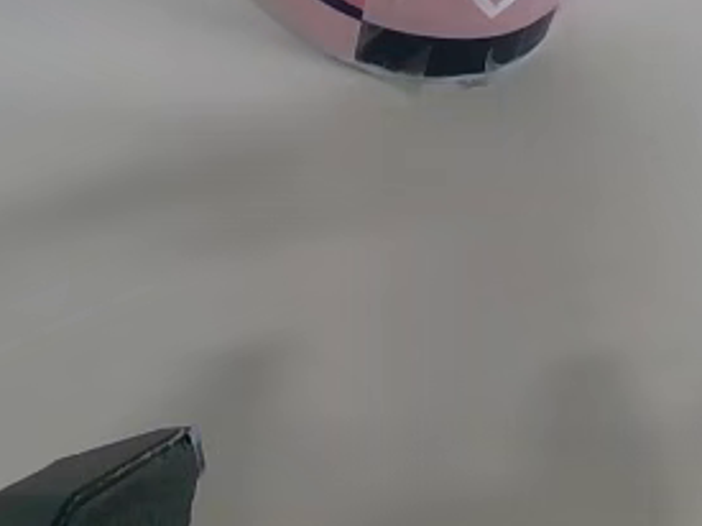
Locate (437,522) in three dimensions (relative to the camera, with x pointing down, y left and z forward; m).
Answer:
(0.034, -0.011, 0.128)

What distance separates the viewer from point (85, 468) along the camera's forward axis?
8.8cm

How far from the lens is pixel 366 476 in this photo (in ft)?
0.428

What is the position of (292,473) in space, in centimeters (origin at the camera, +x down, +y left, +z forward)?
(2.7, 0.7, 12.8)

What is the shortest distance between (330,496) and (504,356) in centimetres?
3.5

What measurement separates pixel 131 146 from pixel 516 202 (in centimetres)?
6.0

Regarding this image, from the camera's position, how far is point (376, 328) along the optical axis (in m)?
0.146

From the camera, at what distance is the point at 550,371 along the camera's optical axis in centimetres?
14.6

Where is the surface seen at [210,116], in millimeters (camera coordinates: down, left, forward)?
(-23, 22, 165)

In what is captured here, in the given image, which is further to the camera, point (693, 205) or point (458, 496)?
point (693, 205)

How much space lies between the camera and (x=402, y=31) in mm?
179

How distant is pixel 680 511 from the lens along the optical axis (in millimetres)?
134

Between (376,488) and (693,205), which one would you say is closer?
(376,488)

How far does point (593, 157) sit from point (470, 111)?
23mm

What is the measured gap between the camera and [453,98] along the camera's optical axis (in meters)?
0.178

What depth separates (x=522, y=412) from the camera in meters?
0.141

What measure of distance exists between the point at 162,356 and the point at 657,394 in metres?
0.072

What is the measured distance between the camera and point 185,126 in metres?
0.163

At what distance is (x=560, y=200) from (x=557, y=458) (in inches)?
1.90

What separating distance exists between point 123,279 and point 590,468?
0.070 m
